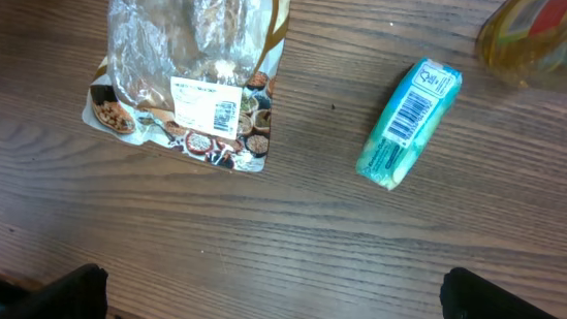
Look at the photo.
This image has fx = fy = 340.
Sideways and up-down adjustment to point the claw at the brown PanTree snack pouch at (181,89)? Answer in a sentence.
I'd say 7.3 centimeters to the left and 1.9 centimeters up.

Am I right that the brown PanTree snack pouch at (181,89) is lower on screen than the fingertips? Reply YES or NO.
NO.

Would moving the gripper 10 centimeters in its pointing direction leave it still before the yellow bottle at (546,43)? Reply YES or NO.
NO

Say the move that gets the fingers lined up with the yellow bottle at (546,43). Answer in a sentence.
You'd go 10.4 centimeters to the right and 5.9 centimeters up.

